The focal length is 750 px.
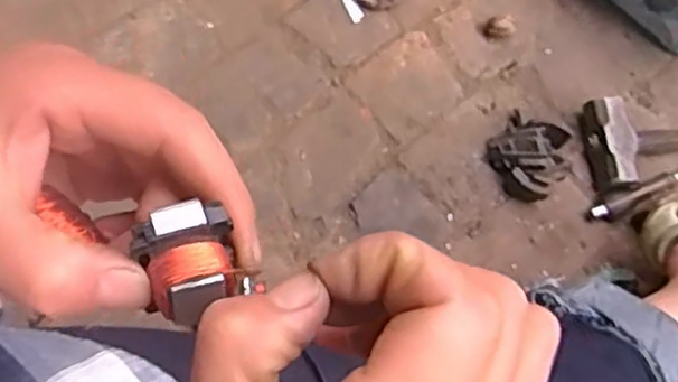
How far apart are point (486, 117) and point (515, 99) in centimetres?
4.4

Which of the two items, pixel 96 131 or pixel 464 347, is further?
pixel 96 131

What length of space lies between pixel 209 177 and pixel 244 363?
52mm

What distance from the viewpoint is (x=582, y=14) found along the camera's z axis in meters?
1.030

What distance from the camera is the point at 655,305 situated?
2.445 ft

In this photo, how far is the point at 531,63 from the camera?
99.2 centimetres

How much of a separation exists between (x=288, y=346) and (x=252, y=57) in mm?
793

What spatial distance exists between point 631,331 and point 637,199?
0.269 m

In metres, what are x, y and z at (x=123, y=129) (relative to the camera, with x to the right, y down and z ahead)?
(-0.060, -0.017, 0.203)

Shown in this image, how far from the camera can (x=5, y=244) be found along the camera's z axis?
186 mm

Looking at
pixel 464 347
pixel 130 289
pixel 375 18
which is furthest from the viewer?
pixel 375 18

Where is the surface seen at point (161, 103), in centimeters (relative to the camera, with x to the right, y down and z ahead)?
(-5.0, -2.5, 20.6)

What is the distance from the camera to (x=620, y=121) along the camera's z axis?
0.934 m

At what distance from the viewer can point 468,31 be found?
38.95 inches

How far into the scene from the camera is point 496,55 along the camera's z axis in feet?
3.241

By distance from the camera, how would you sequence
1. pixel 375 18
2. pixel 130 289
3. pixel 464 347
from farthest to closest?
1. pixel 375 18
2. pixel 130 289
3. pixel 464 347

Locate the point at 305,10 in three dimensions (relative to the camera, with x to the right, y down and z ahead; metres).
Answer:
(-0.046, -0.231, 0.969)

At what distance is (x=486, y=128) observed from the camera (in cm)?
96.1

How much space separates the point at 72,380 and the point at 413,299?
38.5 cm

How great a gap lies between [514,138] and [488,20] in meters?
0.164

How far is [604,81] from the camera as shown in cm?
100.0

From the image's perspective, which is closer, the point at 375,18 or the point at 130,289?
the point at 130,289

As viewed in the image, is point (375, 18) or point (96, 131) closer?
point (96, 131)
